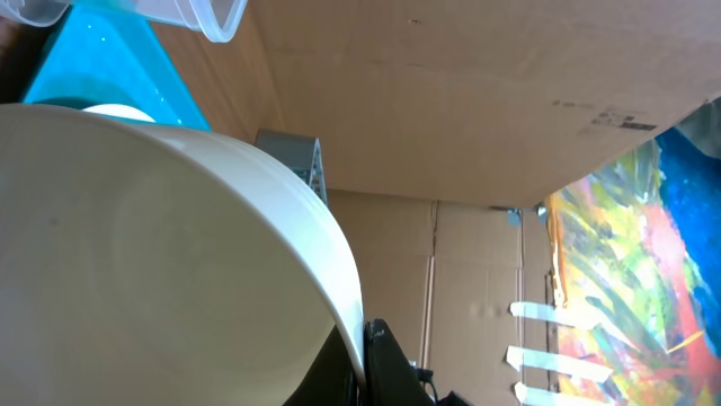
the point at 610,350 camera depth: 116 centimeters.
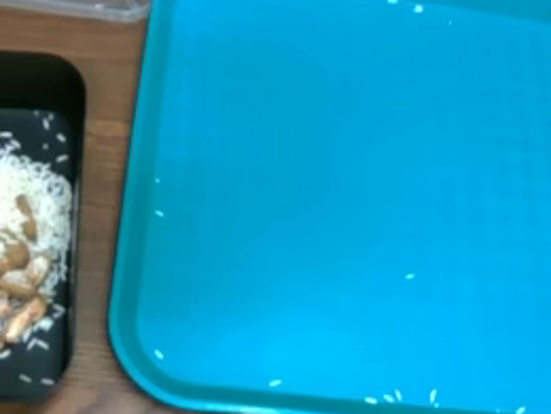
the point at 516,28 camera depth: 49 centimeters.
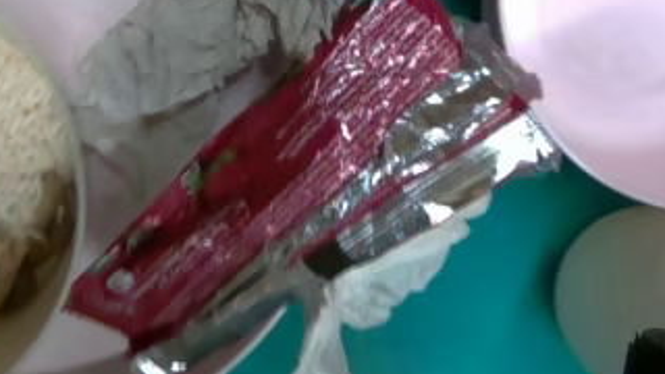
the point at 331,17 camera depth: 17 centimeters.
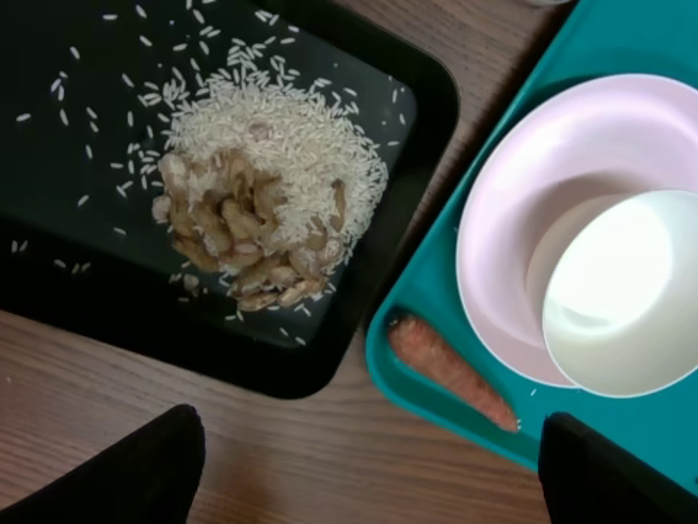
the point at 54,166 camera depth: 24 centimeters.
